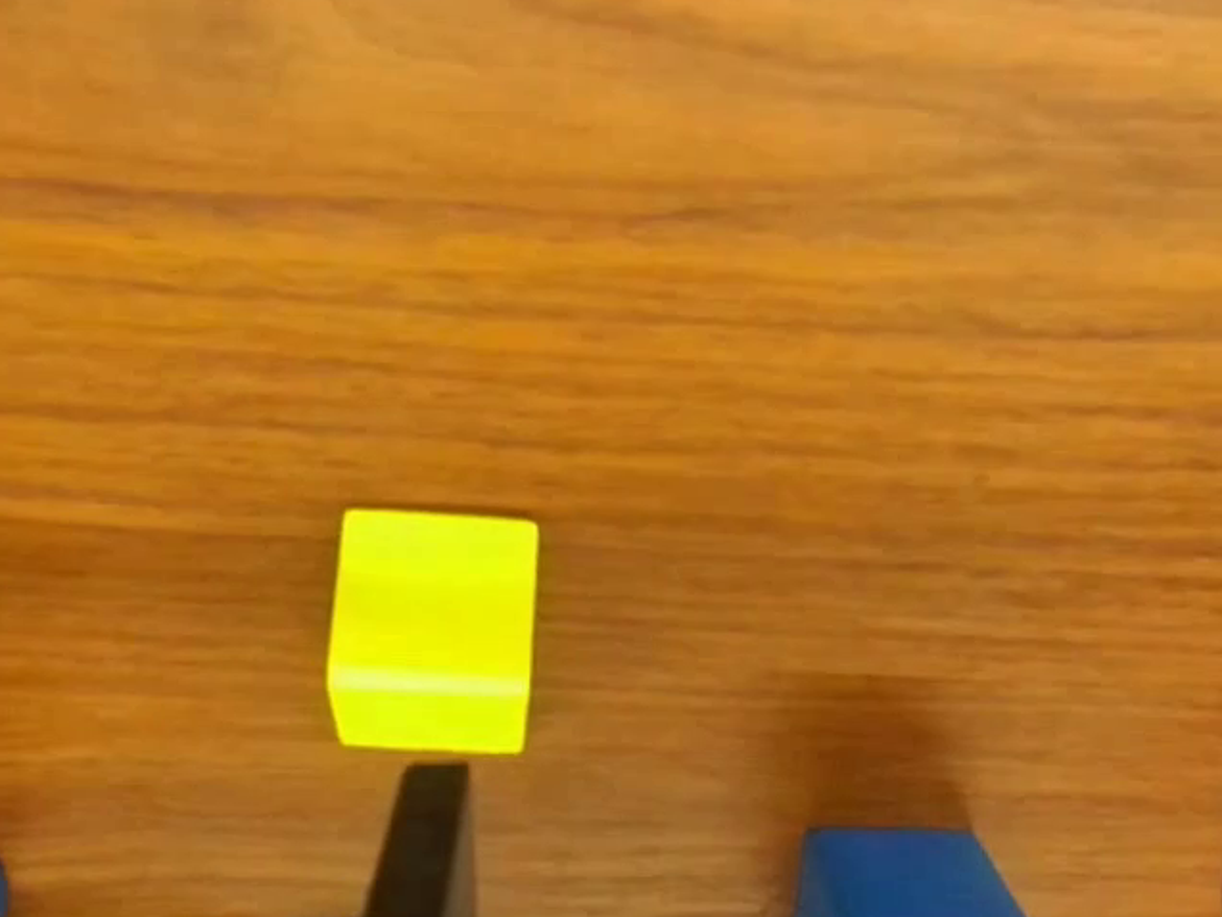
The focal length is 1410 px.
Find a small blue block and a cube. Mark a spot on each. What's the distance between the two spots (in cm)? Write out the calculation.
Small blue block: at (906, 916), depth ≈ 21.2 cm
Cube: at (430, 662), depth ≈ 20.2 cm
Difference across the image ≈ 8.0 cm
Depth difference = 21.2 − 20.2 = 1.0 cm
Total distance = √(difference across the image² + depth difference²) = √(8.0² + 1.0²) = 8.1 cm
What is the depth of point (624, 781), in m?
0.23
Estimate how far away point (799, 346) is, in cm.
20.8
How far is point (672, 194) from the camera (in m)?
0.20
